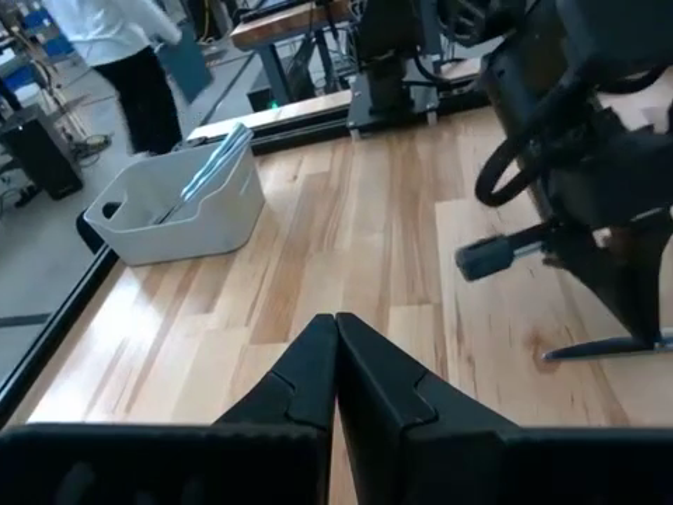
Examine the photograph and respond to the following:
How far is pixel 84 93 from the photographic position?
16.636ft

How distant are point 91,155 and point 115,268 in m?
3.777

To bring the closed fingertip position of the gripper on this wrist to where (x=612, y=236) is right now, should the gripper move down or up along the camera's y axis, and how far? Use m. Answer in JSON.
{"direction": "up", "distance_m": 0.030}

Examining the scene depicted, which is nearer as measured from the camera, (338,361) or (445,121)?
(338,361)

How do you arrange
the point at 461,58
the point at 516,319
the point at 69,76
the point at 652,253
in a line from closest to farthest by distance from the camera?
the point at 652,253 → the point at 516,319 → the point at 461,58 → the point at 69,76

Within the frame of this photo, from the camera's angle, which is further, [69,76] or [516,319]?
[69,76]

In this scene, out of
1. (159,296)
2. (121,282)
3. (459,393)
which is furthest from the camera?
(121,282)

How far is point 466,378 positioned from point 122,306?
0.379 meters

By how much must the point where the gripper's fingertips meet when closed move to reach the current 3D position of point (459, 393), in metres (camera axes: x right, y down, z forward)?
(0.018, 0.001, -0.041)

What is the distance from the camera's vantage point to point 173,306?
1.560 feet

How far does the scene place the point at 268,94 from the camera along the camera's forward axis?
2178mm

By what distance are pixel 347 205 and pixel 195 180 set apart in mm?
192

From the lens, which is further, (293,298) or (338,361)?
(293,298)

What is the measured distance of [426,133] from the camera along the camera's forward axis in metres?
0.614

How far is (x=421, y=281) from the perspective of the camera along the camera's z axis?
16.09 inches

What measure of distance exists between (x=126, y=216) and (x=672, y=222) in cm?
57.4

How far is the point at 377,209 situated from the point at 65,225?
10.044 feet

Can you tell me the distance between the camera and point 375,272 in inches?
17.09

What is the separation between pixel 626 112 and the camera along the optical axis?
20.67 inches

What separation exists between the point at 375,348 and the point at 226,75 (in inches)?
185.42

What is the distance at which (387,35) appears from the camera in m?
0.569

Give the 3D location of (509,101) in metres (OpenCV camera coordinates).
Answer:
(0.109, -0.096, 0.298)

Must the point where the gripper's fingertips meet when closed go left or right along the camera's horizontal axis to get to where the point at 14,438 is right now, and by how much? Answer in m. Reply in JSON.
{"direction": "left", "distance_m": 0.024}

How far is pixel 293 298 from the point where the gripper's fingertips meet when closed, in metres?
0.330

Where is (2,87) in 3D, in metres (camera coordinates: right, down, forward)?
(-2.706, -1.337, 3.434)

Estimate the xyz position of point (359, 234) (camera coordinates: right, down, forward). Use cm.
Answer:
(2.3, -1.9, 48.6)

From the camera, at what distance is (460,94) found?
0.624 meters
